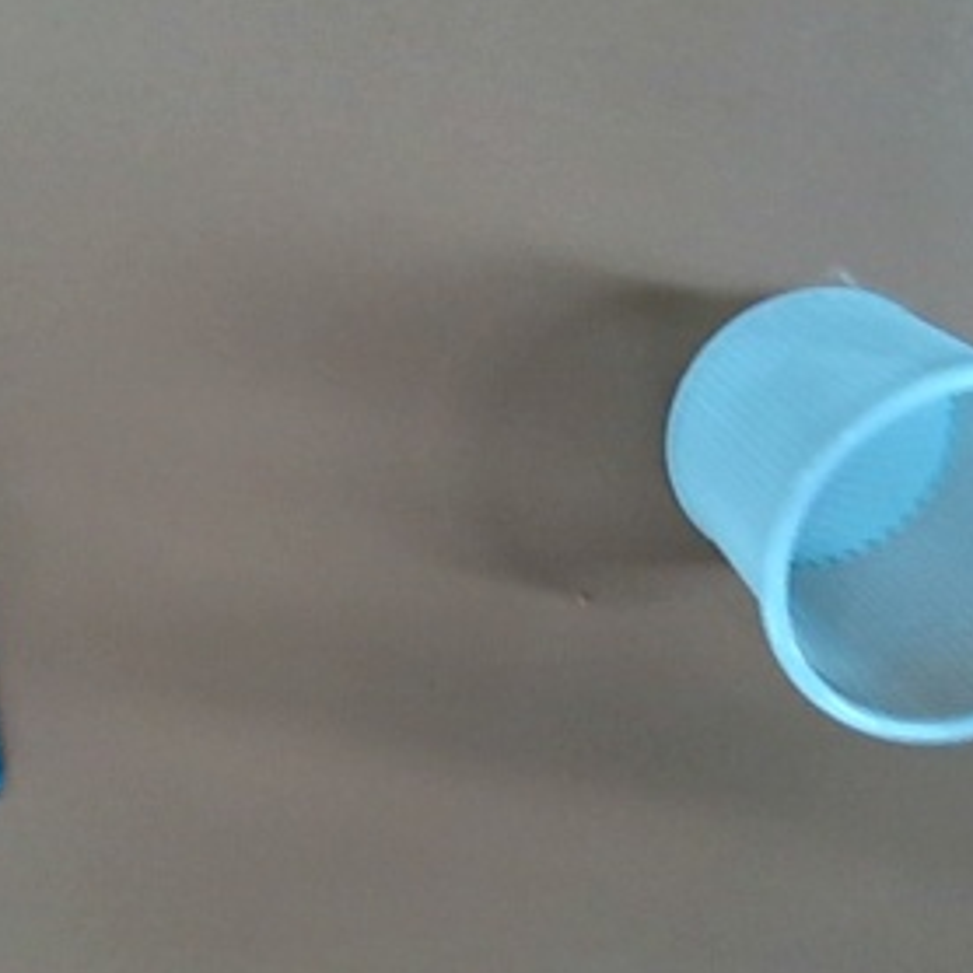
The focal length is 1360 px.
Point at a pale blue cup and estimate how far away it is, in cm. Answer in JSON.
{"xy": [946, 512], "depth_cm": 37.5}
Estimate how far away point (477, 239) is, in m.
0.36
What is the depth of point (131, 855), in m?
0.43
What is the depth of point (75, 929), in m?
0.45
